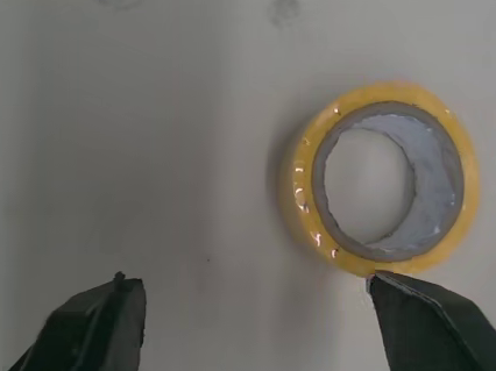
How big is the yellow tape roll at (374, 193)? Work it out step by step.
True size ≈ 4.4 cm
Edges: (324, 257), (445, 106)
Size in the image = sqrt((445 - 324)^2 + (257 - 106)^2) = 193 px
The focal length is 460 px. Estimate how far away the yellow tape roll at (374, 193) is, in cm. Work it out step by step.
Distance from the camera = focal length * true size / size in the image = 460 * 4.4 / 193 = 10.5 cm
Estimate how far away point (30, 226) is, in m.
0.108
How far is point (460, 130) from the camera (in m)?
0.104
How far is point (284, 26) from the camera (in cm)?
11.2
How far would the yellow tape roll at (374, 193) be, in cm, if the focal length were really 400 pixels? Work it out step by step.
Distance from the camera = focal length * true size / size in the image = 400 * 4.4 / 193 = 9.1 cm
